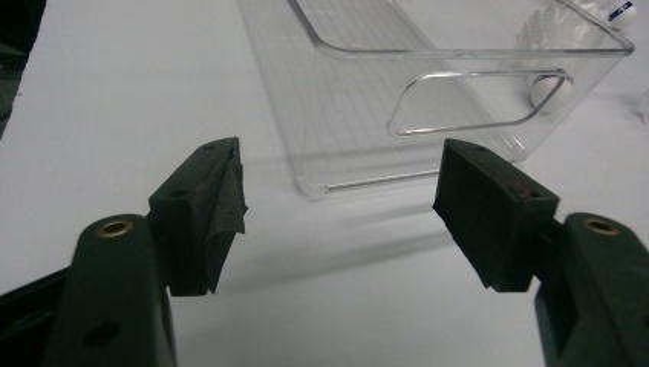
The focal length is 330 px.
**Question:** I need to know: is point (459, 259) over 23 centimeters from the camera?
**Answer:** No.

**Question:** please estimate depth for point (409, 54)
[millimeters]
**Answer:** 112 millimeters.

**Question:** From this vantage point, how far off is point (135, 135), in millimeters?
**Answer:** 174 millimeters.

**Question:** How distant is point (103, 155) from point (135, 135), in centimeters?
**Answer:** 1.9 centimeters.

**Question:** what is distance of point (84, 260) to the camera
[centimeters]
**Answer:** 6.3 centimeters.

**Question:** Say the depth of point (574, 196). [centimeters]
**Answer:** 20.2 centimeters.

